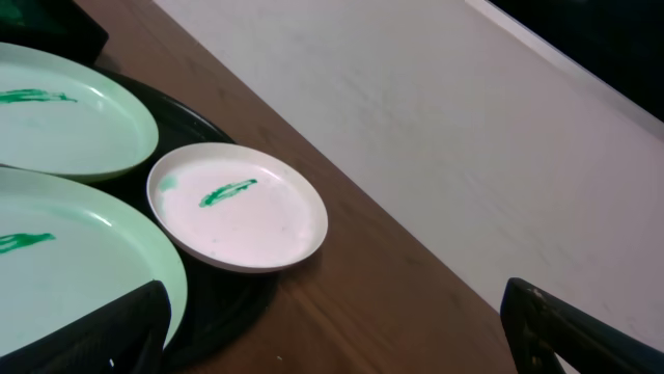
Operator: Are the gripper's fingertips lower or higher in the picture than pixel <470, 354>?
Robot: The gripper's fingertips are higher in the picture.
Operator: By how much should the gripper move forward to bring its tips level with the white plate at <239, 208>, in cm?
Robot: 25.0 cm in the pointing direction.
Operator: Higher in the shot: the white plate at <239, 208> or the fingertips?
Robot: In the shot, the white plate at <239, 208> appears higher than the fingertips.
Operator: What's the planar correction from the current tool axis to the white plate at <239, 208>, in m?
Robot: The gripper should go 0.099 m left and 0.103 m down.
